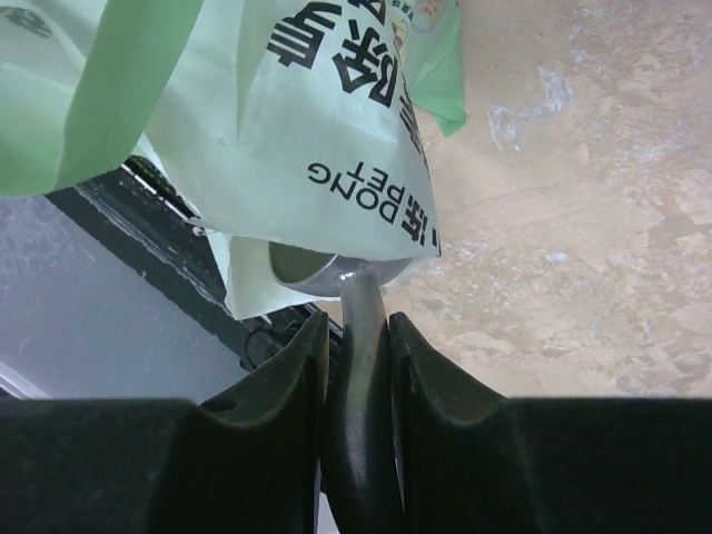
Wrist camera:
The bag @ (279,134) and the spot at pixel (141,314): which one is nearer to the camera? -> the bag @ (279,134)
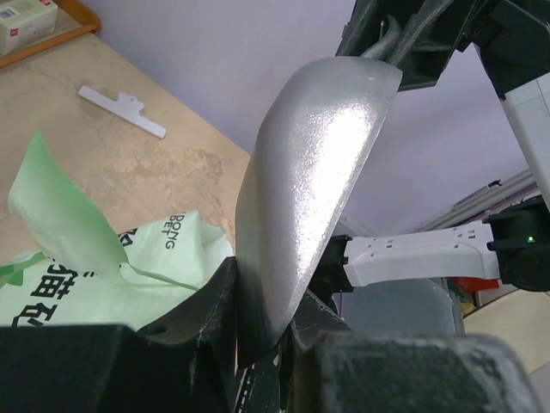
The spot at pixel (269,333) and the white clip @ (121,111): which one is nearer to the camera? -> the spot at pixel (269,333)
